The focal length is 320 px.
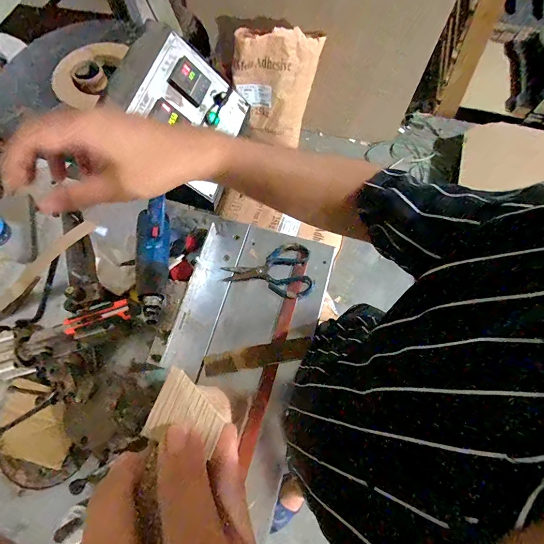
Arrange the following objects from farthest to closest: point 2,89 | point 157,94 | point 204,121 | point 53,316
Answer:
1. point 2,89
2. point 53,316
3. point 204,121
4. point 157,94

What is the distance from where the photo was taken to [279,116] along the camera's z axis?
5.363 feet

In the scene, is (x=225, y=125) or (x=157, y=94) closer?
(x=157, y=94)

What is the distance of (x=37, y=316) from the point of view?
748 millimetres

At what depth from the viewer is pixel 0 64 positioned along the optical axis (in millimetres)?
1319

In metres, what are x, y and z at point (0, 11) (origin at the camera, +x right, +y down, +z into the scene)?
(-0.844, -0.809, 1.008)

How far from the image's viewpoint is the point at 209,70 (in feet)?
2.315

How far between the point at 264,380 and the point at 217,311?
0.193m

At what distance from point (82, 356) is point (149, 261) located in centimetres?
24.5

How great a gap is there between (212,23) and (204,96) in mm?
1171

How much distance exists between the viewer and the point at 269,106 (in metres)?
1.583

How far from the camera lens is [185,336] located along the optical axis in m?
0.734

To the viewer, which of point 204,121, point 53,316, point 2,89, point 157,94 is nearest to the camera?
point 157,94

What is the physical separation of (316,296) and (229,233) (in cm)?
27.4

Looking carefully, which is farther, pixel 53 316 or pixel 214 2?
pixel 214 2

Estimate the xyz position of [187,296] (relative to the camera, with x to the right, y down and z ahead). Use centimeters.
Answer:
(-19.2, 5.5, 73.5)

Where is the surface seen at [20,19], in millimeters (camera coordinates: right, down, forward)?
(-1021, -1024, 1317)

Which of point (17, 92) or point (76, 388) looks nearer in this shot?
point (76, 388)

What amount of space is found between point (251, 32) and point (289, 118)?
1.376 ft

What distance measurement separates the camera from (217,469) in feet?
0.532

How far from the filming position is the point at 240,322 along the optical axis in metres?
0.741

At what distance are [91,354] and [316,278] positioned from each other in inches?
20.56

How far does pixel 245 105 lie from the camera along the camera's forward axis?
77.1 cm
